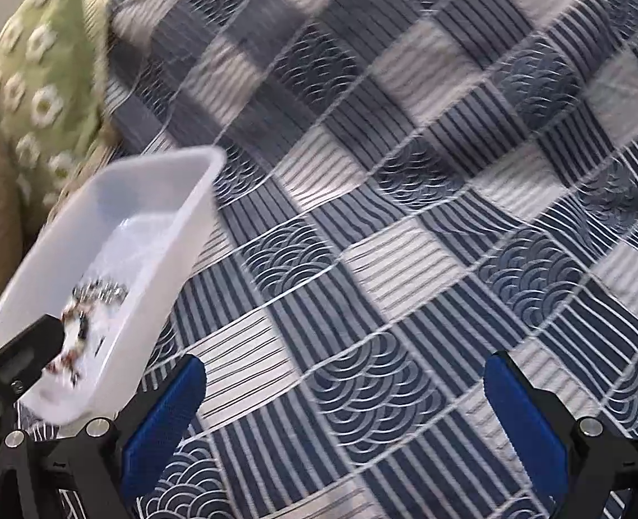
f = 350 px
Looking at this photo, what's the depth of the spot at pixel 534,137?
Around 26 centimetres.
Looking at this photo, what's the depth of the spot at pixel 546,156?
Around 26 centimetres.
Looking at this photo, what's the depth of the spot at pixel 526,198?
Around 28 centimetres.
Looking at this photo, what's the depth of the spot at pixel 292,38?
Around 28 centimetres.
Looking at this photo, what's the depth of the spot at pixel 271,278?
Around 29 centimetres.
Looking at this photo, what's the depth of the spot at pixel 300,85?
Around 31 centimetres.
